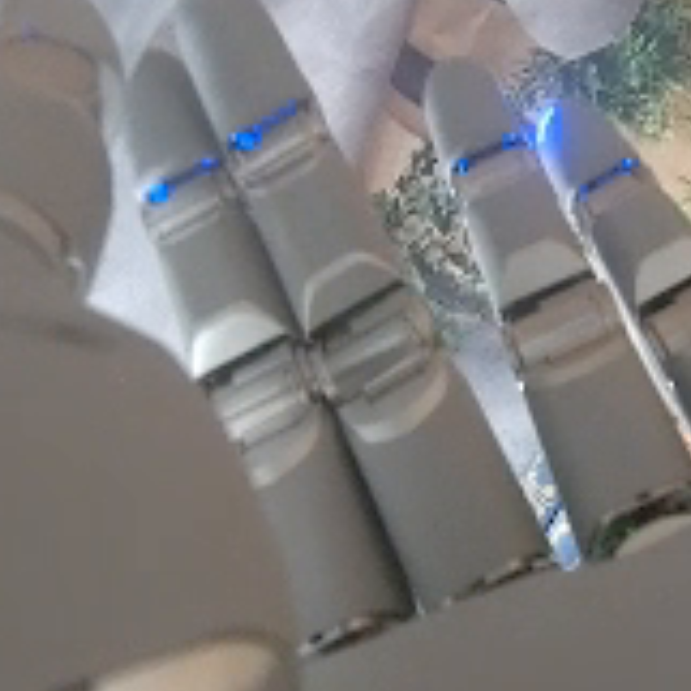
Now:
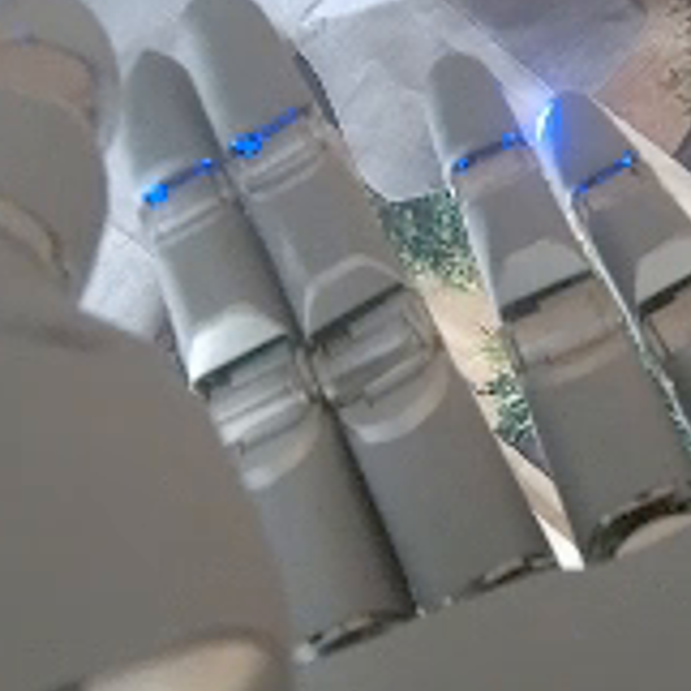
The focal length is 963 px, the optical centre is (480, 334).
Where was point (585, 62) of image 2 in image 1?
out of view
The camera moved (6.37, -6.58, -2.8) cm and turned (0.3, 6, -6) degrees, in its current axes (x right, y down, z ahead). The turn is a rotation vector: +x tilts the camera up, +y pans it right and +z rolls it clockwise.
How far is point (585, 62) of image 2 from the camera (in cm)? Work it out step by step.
Same point in image 1: out of view, so can't triangulate
Depth by eye ≈ 54.4 cm
